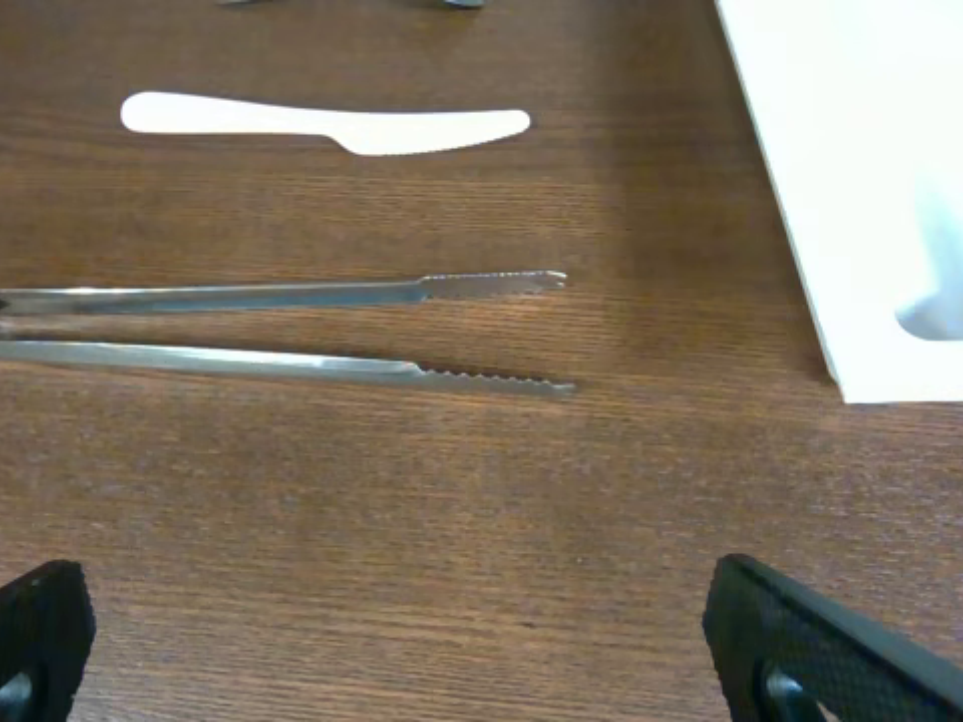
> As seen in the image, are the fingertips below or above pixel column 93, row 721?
Above.
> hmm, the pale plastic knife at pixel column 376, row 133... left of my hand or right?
Left.
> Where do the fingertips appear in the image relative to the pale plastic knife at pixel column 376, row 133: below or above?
Below.
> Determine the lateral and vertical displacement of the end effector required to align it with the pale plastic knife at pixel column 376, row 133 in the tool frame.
Left by 1.1 cm and up by 3.9 cm.
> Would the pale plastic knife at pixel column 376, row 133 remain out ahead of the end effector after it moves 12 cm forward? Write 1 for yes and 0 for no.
1
